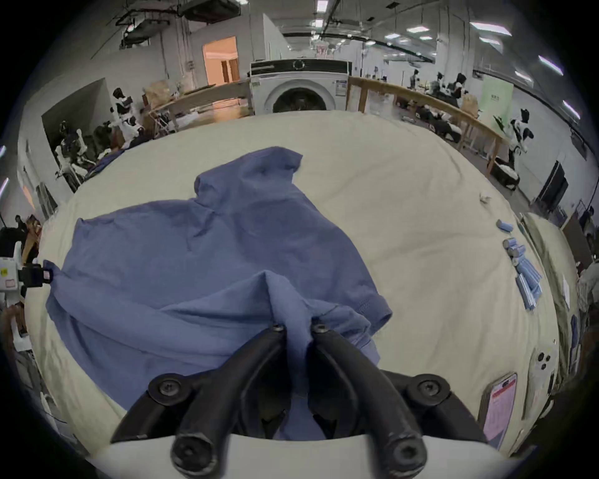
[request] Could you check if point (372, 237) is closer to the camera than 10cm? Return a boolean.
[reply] False
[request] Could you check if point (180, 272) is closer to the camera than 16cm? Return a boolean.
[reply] False
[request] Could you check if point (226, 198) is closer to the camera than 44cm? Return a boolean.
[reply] True
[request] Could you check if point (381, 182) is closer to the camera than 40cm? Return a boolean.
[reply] True
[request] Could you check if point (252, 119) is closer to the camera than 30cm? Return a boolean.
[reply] False
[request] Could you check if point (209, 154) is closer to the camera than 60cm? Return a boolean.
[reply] True
